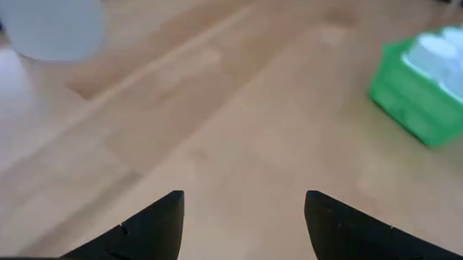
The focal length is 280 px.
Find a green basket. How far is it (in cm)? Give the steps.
Pixel: (425, 109)
Endpoints: (383, 58), (454, 137)
Span in pixels = √((454 - 383)² + (137 - 58)²) = 106 px
Real span ≈ 10.2 cm
Distance from the camera = focal length × real span / span in pixels = 280 × 10.2 / 106 = 26.9 cm
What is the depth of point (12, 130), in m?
0.223
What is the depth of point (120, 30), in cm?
32.6
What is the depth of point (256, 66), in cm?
32.3
